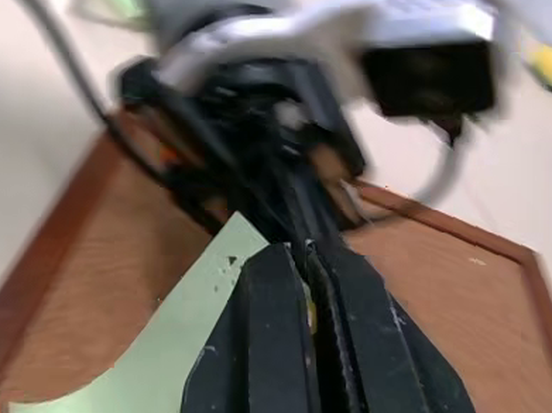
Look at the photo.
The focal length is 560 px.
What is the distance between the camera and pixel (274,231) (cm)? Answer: Pixel (274,231) sits about 16 cm away.
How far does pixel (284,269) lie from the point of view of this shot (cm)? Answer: The camera is 8 cm from pixel (284,269).
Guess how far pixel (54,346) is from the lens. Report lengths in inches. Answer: Somewhere near 8 in.
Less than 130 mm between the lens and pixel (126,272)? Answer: no
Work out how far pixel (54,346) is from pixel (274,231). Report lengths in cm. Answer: It comes to 10 cm.
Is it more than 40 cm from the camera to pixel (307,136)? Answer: no
